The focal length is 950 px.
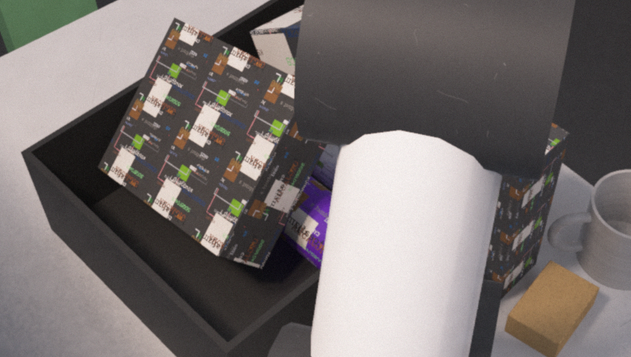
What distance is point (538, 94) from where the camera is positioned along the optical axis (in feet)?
1.282

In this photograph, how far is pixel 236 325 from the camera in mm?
895

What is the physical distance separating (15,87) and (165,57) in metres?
0.280

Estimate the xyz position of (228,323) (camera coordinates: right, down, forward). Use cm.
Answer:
(-8.3, 13.7, 89.7)

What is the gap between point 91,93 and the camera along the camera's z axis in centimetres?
110.8

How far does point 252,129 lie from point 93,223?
0.161m

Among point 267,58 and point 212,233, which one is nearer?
point 212,233

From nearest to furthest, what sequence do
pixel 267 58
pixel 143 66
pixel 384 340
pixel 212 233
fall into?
pixel 384 340, pixel 212 233, pixel 267 58, pixel 143 66

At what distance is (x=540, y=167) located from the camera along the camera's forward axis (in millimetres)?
415

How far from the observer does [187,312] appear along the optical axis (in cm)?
76.9

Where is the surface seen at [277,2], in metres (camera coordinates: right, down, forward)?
(-0.041, -0.191, 1.023)

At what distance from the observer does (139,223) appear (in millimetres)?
978

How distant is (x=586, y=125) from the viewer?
2322mm

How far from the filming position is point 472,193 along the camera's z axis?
0.428 m

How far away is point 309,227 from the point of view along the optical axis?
89.5cm

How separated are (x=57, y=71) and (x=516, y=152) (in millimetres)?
834

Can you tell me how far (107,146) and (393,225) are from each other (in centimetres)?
58.9

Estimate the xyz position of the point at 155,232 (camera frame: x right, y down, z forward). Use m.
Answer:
(-0.163, 0.056, 0.970)

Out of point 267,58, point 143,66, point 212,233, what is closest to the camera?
point 212,233

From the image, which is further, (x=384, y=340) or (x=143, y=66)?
(x=143, y=66)

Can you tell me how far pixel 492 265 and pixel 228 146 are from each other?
0.869ft

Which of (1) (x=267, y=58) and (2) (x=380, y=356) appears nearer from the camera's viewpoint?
(2) (x=380, y=356)

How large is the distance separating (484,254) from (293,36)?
1.731 ft
